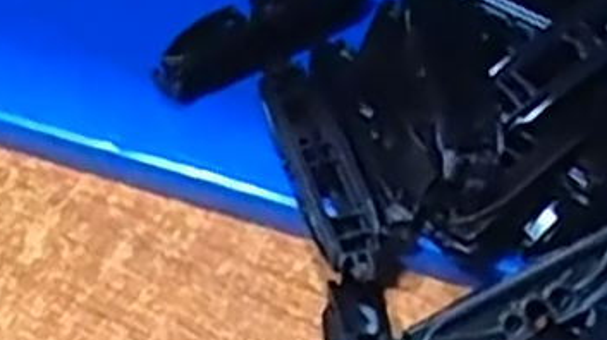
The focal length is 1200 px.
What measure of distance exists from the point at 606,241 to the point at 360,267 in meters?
0.074

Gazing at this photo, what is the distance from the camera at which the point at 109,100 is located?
0.524 m

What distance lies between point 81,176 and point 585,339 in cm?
17.0

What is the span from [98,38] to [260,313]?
19.5cm

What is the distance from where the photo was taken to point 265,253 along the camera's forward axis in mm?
388

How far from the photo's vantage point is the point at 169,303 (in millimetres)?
373

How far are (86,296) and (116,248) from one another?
0.79 inches

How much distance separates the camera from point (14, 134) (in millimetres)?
403

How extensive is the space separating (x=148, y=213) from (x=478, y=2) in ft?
0.420

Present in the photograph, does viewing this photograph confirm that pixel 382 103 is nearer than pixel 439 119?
No

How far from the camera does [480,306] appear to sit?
35.8 cm

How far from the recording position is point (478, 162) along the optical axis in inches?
13.17

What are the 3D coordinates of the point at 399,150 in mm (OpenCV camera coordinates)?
(29, -6, 367)

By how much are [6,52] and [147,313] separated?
0.552ft

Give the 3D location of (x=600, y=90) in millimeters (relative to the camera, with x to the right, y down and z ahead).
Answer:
(89, -24, 364)

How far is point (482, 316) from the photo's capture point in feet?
1.175

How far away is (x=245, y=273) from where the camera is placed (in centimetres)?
38.2

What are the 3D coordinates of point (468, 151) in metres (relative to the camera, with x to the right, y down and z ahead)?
(0.046, -0.005, 0.336)

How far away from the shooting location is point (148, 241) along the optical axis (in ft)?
1.267
